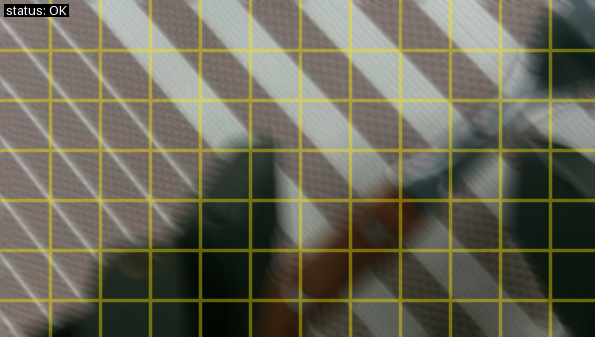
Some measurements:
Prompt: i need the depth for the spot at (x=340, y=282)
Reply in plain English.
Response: Its depth is about 4.9in.

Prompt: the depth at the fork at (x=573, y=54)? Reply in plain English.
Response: It's about 4.3in away.

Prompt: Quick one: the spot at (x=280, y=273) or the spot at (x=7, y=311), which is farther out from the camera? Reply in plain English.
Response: The more distant is the spot at (x=7, y=311).

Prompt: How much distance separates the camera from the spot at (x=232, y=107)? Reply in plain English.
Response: Roughly 5.4in.

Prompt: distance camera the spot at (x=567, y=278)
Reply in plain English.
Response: About 2.9in from the camera.

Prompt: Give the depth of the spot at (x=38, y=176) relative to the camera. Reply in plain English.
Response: About 6.2in from the camera.

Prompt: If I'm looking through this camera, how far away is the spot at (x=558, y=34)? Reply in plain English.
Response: The camera is 4.3in from the spot at (x=558, y=34).

